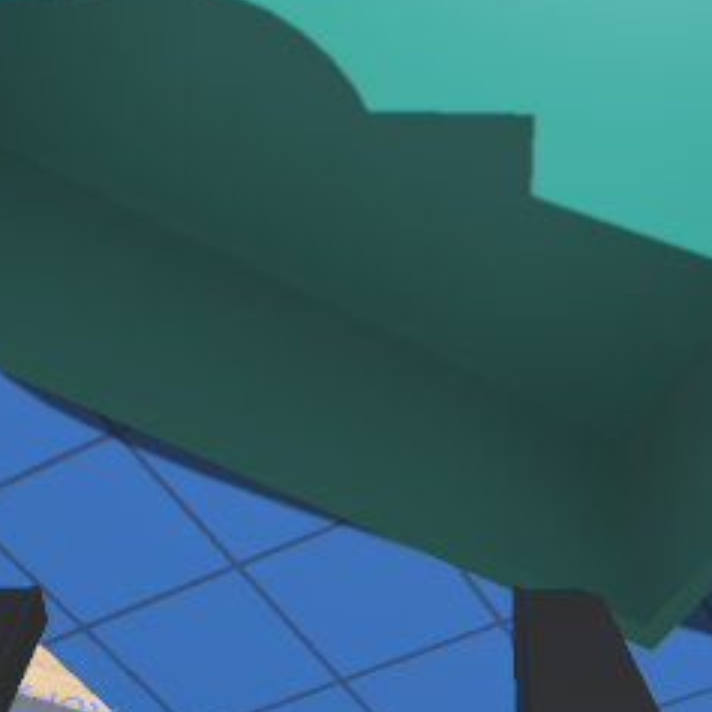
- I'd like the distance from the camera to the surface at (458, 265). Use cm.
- 18.8 centimetres
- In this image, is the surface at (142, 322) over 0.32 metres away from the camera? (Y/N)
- N
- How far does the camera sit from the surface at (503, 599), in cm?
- 24.2 centimetres
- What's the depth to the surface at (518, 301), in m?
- 0.191 metres
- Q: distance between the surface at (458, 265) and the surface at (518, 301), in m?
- 0.013 metres
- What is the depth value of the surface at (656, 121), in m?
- 0.166 metres
